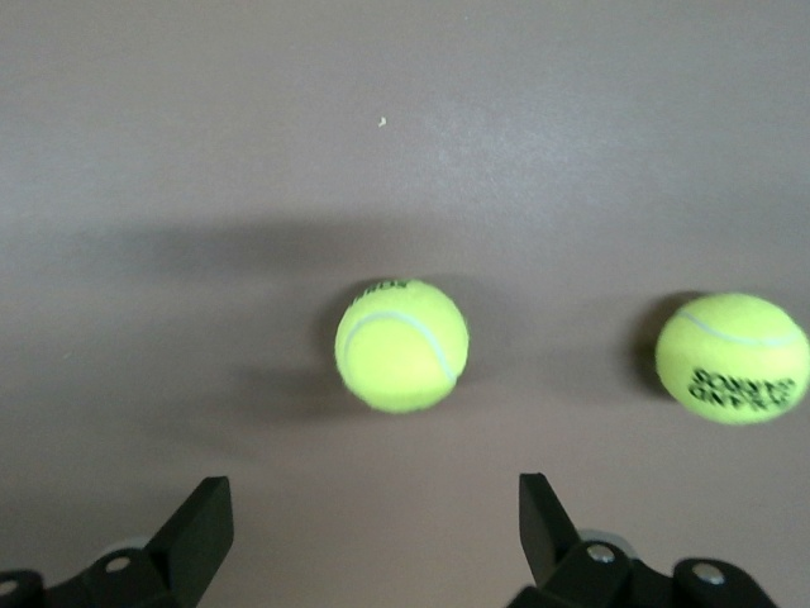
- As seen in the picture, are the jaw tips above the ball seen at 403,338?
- no
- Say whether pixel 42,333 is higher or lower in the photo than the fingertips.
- higher
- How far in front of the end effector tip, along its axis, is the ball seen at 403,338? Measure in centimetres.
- 7 cm
